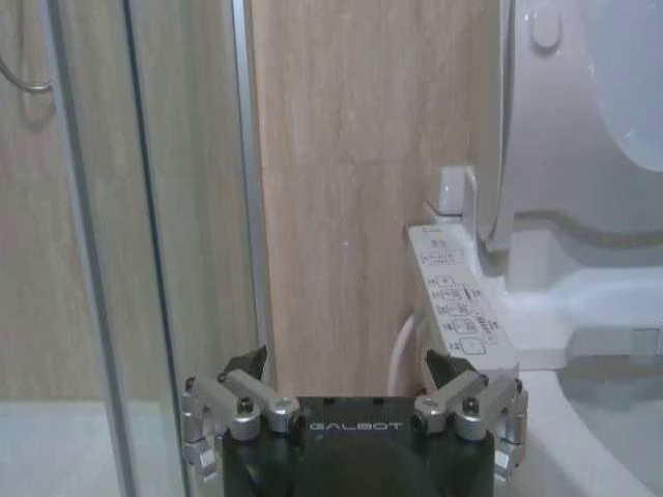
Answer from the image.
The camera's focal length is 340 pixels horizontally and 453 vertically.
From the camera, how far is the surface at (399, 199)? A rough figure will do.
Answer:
0.77 metres
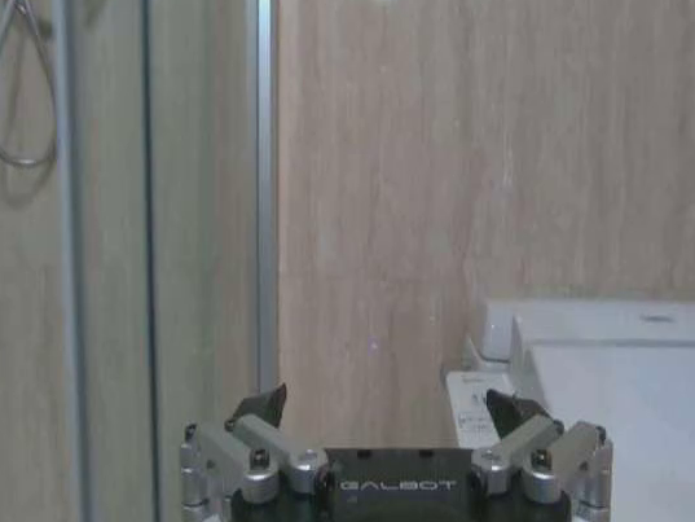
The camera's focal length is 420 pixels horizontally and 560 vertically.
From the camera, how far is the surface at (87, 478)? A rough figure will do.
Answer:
0.40 metres
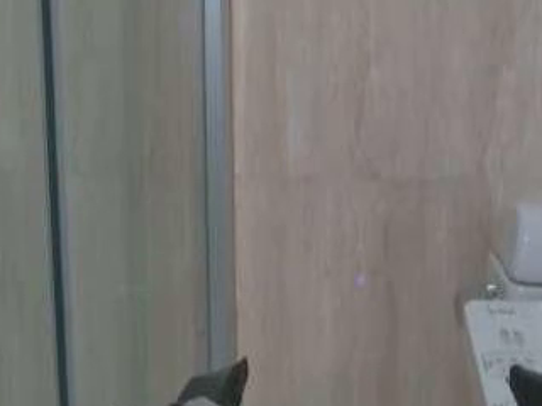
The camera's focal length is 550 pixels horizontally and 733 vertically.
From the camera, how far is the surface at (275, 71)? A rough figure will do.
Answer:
0.78 metres
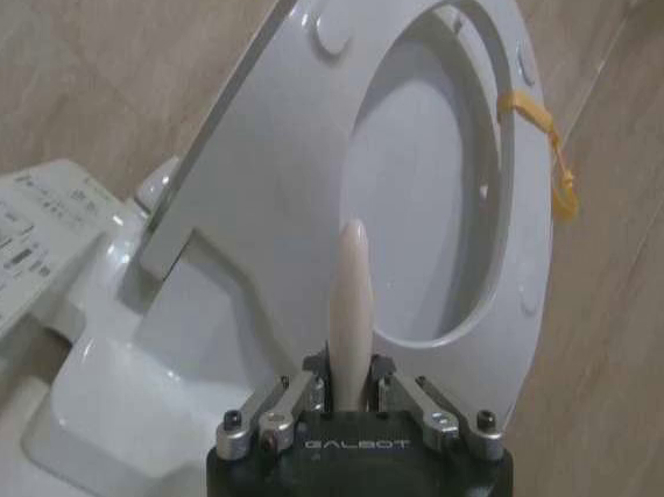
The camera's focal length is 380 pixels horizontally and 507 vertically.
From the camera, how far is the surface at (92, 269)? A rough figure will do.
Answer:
0.30 metres
